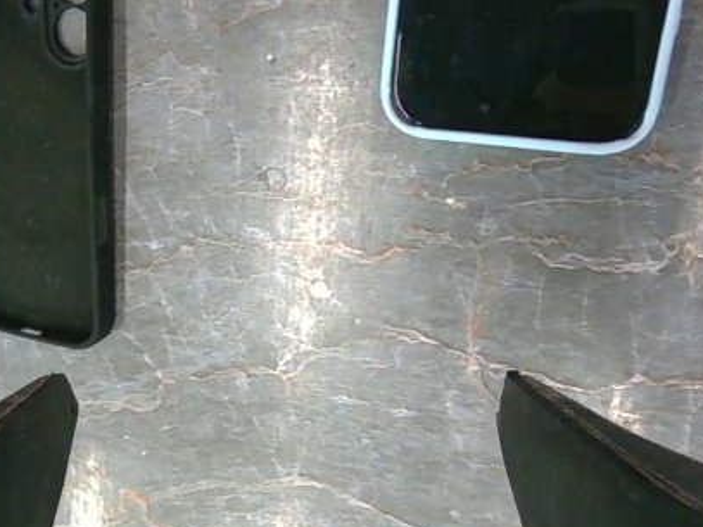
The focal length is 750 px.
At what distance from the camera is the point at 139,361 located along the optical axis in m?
0.289

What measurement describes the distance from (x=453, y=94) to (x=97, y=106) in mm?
127

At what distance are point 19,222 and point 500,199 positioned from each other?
0.602 feet

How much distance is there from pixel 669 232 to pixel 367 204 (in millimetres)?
90

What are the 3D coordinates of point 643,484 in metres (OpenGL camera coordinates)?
(0.035, -0.027, -0.092)

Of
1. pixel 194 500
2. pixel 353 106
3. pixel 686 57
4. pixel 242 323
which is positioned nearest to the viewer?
pixel 686 57

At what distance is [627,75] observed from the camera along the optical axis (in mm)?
204

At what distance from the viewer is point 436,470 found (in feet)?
0.860

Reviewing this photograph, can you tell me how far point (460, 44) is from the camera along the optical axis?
0.700 feet

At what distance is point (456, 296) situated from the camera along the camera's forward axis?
0.244 m

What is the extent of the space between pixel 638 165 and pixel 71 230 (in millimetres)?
198

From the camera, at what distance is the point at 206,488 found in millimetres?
296

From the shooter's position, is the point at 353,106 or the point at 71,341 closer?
the point at 353,106

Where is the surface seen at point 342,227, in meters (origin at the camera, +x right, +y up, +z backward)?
(-0.003, 0.012, -0.250)

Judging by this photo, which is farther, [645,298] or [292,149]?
[292,149]

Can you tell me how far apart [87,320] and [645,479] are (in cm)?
24.1

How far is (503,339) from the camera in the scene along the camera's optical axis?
0.797 ft

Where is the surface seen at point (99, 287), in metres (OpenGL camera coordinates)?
(-0.097, -0.009, -0.278)

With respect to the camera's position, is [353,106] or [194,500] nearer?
[353,106]

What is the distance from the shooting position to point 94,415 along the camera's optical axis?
0.997ft

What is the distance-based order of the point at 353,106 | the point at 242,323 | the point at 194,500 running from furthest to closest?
1. the point at 194,500
2. the point at 242,323
3. the point at 353,106

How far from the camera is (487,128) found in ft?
0.711

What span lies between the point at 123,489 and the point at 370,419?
0.122m
